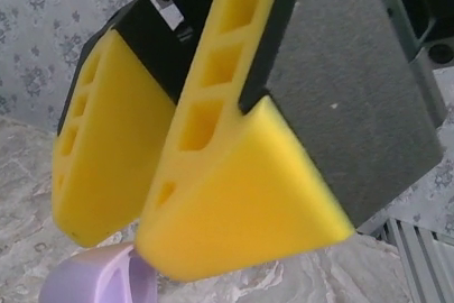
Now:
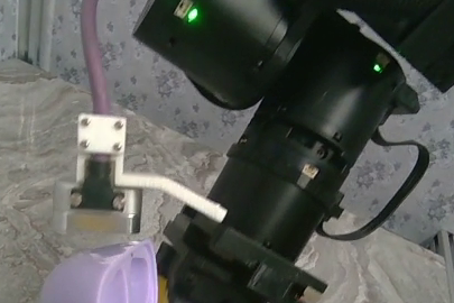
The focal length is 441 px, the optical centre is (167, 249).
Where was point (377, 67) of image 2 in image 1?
moved
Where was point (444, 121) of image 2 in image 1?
hidden
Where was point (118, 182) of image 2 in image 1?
moved
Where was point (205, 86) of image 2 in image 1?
moved
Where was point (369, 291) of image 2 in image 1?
[336, 296]
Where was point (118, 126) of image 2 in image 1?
moved
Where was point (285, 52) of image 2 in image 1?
moved
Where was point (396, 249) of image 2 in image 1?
[352, 246]
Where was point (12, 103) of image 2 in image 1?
out of view
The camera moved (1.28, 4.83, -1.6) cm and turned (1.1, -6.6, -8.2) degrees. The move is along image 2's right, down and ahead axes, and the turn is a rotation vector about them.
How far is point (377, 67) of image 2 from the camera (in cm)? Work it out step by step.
In image 1: it moved, so can't triangulate
Depth ≈ 18.9 cm
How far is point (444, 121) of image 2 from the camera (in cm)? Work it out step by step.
In image 1: hidden, so can't triangulate
Depth ≈ 58.0 cm
